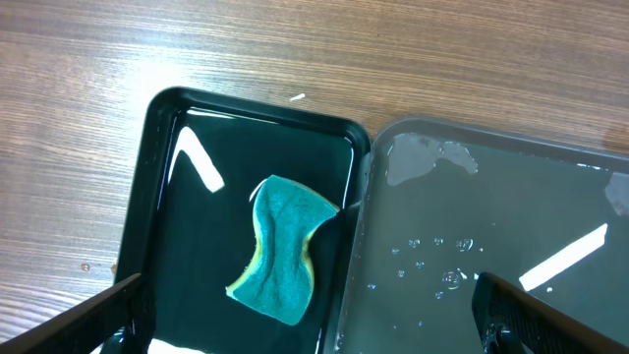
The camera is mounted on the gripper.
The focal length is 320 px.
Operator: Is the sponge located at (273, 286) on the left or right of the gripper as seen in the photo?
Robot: The sponge located at (273, 286)? left.
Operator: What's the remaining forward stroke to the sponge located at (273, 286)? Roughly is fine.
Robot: Estimated 5 in.
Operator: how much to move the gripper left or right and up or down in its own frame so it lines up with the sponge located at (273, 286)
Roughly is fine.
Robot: It's 1 in left and 5 in down.
